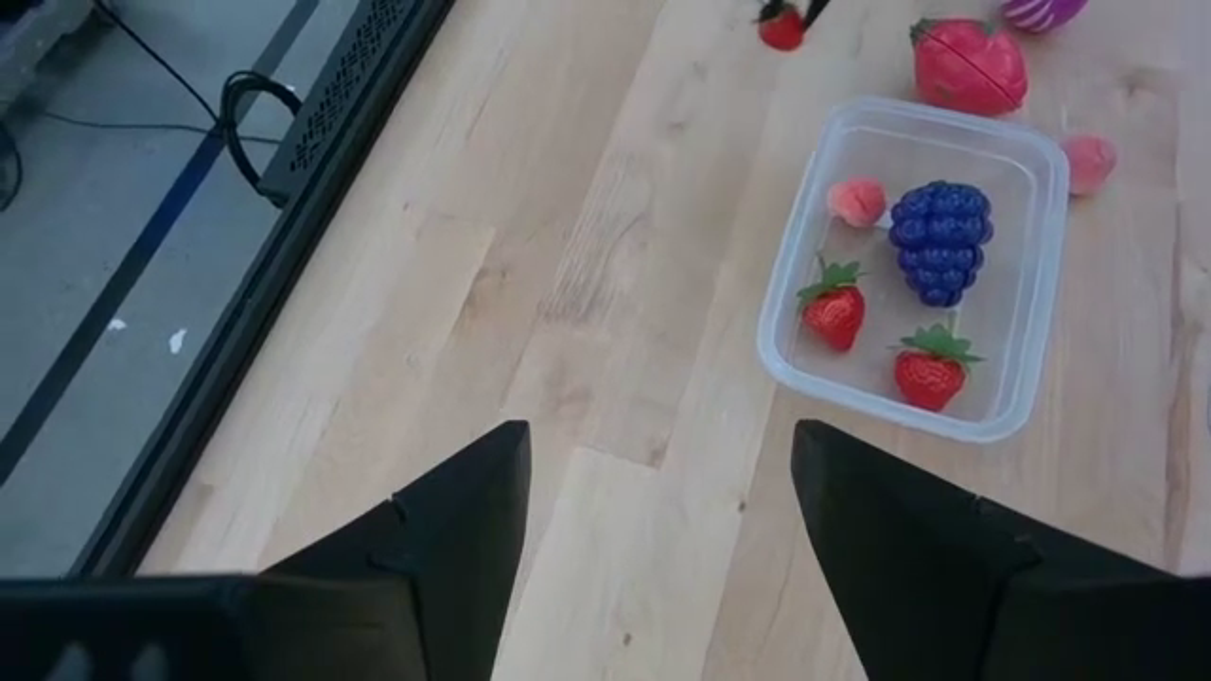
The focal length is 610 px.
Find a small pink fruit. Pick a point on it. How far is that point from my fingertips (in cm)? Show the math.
Where the fingertips would meet: at (667, 454), depth ≈ 11.0 cm
Small pink fruit: at (856, 197), depth ≈ 34.0 cm
Ahead = object depth - fingertip depth = 34.0 - 11.0 = 23.0 cm
Right of the fingertips ≈ 12.7 cm
Down from the fingertips ≈ -10.3 cm
Total distance = √(ahead² + right² + down²) = √(23.0² + 12.7² + (-10.3)²) = 28.2 cm
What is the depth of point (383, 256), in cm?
38.9
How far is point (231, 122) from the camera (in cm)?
124.2
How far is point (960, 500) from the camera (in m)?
0.073
